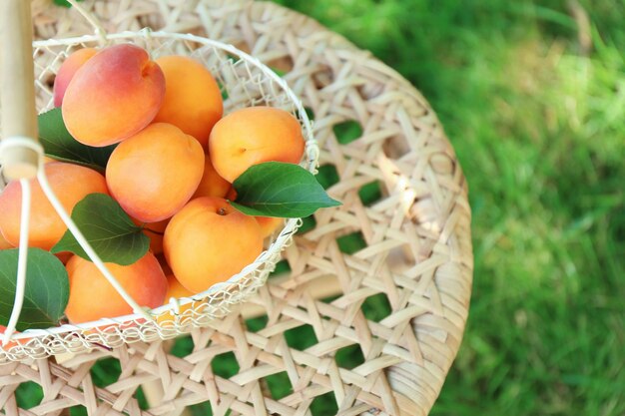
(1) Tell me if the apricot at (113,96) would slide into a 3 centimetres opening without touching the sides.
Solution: no
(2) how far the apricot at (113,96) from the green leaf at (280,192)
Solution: around 9.3 centimetres
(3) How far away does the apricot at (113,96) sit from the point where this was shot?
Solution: around 48.2 centimetres
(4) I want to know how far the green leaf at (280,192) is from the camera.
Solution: around 51.2 centimetres
